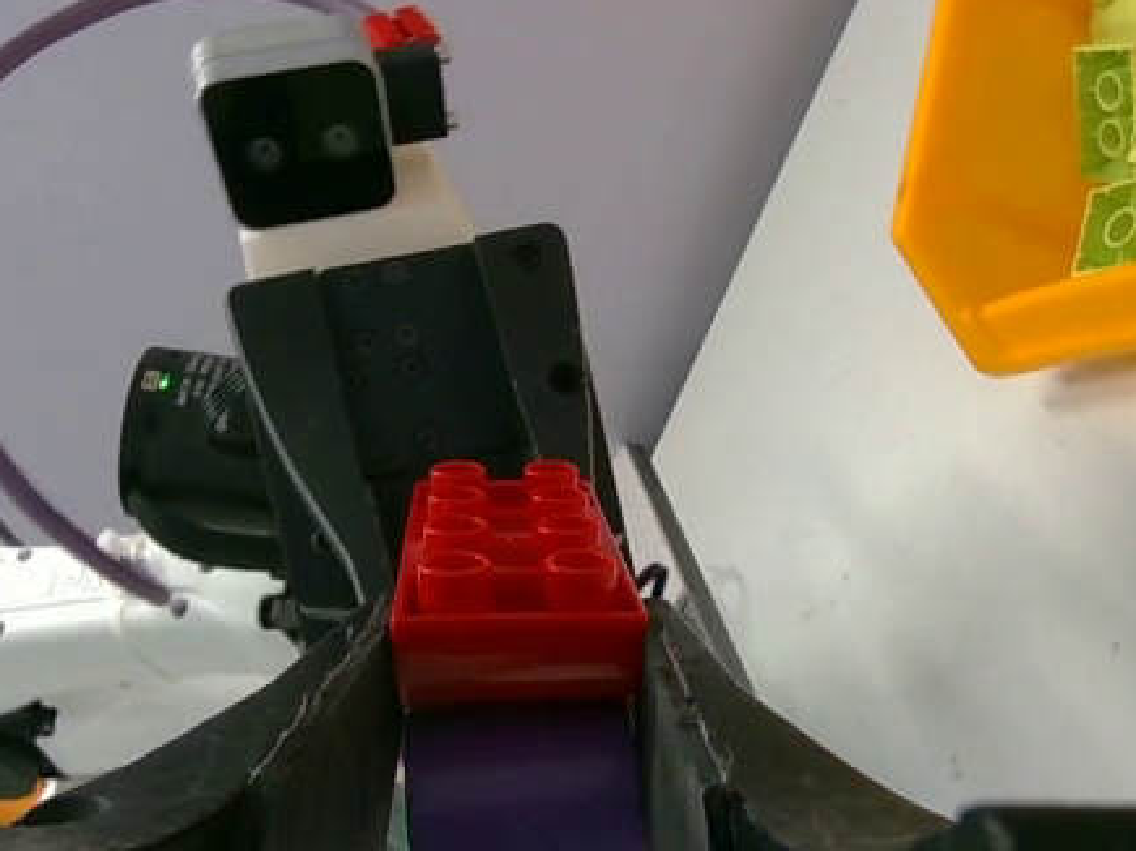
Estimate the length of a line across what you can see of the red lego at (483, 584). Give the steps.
True size ≈ 3.1 cm
Edges: (400, 584), (635, 584)
Apparent size = 635 − 400 = 235 px
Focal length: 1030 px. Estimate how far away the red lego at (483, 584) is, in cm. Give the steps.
Depth = focal length × true size ÷ apparent size = 1030 × 3.1 ÷ 235 = 13.6 cm
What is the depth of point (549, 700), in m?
0.132
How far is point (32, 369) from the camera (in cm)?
71.0
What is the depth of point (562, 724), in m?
0.131
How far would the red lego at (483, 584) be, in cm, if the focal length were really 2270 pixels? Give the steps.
Depth = focal length × true size ÷ apparent size = 2270 × 3.1 ÷ 235 = 29.9 cm
